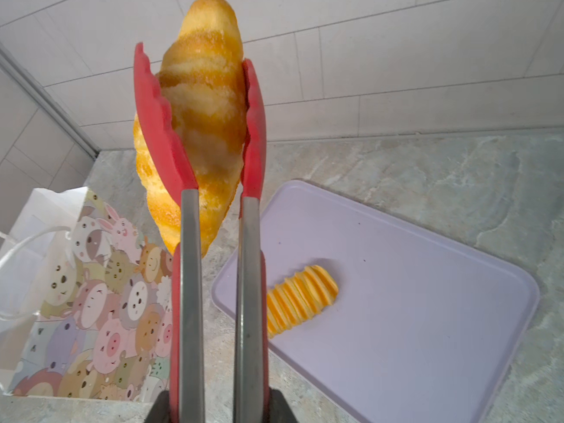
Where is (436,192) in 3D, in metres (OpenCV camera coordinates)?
(0.234, -0.023, 0.530)

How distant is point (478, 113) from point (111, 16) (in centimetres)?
64.5

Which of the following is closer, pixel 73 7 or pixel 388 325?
pixel 388 325

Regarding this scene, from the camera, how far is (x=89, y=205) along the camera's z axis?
0.985 ft

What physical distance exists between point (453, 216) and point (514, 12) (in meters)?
0.243

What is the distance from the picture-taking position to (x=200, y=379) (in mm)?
71

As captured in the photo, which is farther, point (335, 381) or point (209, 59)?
point (335, 381)

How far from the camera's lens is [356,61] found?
527 mm

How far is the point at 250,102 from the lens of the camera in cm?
13.1

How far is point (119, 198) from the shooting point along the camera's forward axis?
67.4 cm

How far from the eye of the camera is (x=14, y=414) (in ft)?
1.442

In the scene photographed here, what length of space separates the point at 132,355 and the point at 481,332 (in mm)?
453

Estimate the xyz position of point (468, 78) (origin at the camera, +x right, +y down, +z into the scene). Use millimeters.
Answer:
(267, -181, 530)

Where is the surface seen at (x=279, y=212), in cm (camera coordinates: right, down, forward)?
(-1.1, 0.5, 56.0)

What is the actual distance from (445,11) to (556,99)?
21.9cm

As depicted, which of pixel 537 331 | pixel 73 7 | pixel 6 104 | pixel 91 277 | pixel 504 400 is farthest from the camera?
pixel 6 104

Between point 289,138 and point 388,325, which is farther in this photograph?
point 289,138

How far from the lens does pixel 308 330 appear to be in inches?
17.44

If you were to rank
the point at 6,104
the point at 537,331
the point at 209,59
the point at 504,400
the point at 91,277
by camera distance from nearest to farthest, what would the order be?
the point at 209,59, the point at 91,277, the point at 504,400, the point at 537,331, the point at 6,104

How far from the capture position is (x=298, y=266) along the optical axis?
1.637ft

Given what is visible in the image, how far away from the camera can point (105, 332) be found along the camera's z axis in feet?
1.008

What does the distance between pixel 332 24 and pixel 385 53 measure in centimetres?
9.3

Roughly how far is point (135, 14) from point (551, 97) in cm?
65.8
